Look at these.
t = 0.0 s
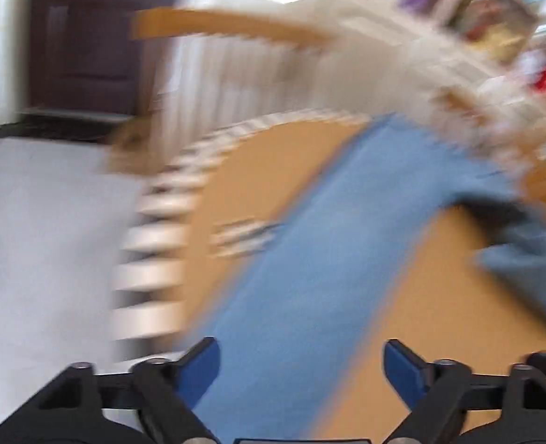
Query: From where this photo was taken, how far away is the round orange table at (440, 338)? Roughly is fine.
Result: About 322 mm
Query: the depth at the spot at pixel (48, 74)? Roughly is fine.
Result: About 1470 mm
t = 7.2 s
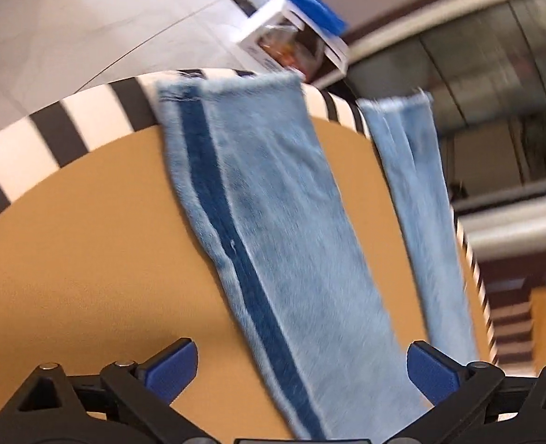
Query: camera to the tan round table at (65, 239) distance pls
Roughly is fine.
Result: About 136 mm
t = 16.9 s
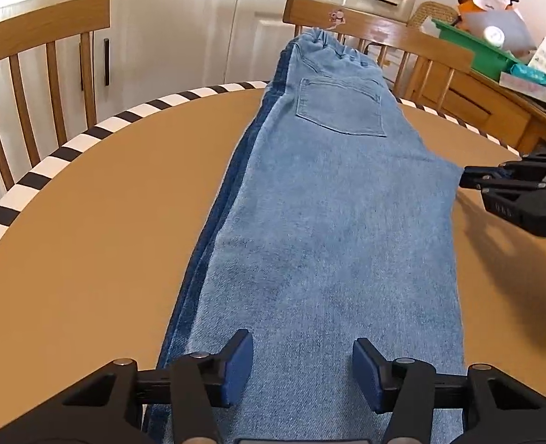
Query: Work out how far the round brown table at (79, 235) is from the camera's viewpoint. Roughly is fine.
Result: About 176 mm
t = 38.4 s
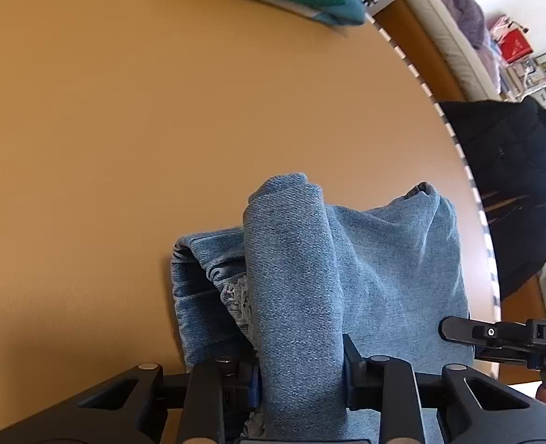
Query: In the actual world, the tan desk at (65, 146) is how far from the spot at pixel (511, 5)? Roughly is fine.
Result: About 3231 mm
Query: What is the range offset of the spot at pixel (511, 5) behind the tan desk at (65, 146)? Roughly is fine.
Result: About 1760 mm
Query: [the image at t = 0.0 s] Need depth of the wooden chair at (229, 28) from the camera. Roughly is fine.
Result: About 663 mm
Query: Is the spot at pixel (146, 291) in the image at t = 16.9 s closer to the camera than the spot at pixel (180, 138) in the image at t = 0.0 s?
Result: Yes
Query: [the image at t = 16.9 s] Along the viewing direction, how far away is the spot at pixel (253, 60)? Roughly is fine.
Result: About 1048 mm
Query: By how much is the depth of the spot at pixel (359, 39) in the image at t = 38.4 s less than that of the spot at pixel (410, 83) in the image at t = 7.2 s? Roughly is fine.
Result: 1152 mm
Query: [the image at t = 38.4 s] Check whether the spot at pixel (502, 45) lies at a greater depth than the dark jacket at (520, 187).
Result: Yes
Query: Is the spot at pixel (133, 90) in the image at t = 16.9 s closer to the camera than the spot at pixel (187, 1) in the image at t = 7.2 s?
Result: Yes
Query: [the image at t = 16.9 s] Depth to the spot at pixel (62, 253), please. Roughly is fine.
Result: About 164 mm
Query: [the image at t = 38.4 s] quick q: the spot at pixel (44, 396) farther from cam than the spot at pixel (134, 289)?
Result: No
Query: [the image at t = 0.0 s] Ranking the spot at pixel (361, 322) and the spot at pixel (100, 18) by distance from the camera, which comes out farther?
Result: The spot at pixel (100, 18)
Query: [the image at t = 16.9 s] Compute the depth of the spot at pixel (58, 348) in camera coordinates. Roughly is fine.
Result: About 123 mm
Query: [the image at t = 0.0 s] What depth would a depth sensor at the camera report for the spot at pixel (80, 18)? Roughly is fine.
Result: About 1325 mm
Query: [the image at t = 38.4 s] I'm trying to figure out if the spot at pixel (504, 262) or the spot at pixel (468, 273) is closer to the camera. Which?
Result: The spot at pixel (468, 273)
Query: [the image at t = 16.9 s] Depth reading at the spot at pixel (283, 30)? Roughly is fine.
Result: About 1029 mm
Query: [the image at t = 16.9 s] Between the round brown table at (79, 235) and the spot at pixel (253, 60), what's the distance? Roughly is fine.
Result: About 1020 mm
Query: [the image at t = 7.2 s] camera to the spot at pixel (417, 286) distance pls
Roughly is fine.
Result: About 332 mm
